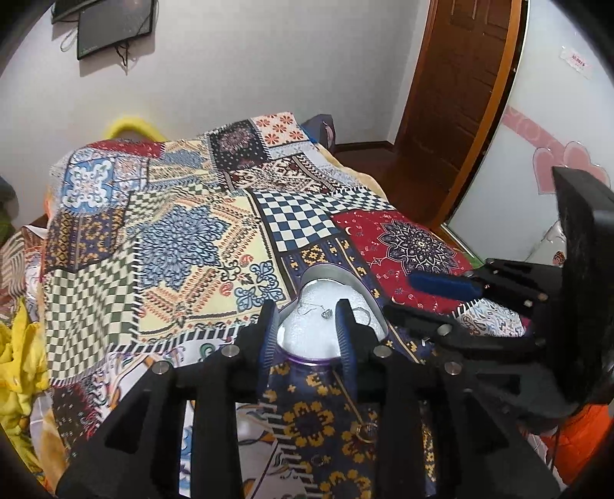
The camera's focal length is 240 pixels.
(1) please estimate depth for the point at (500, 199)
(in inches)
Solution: 31.9 inches, roughly.
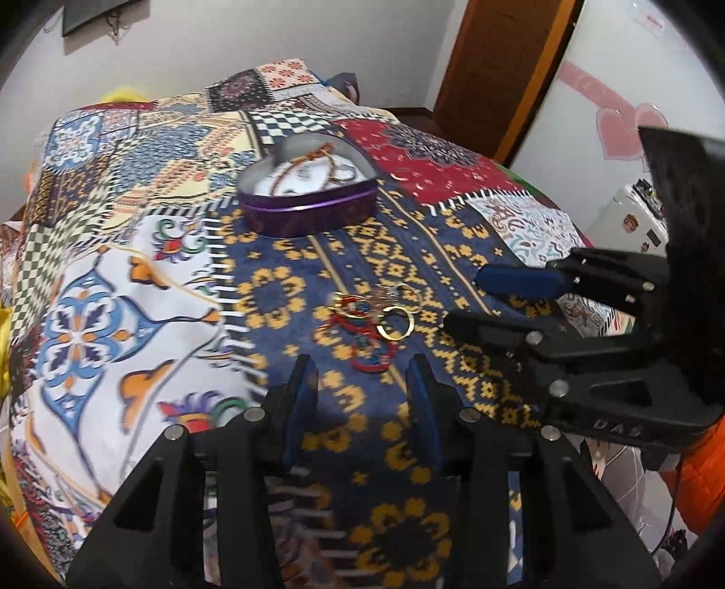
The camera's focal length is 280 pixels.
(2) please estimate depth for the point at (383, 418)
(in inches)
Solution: 4.6 inches, roughly.
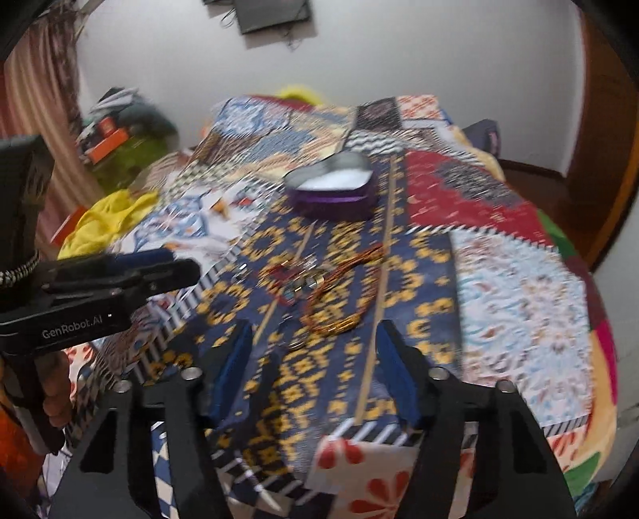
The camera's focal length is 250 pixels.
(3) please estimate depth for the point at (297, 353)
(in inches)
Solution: 5.4 inches, roughly.
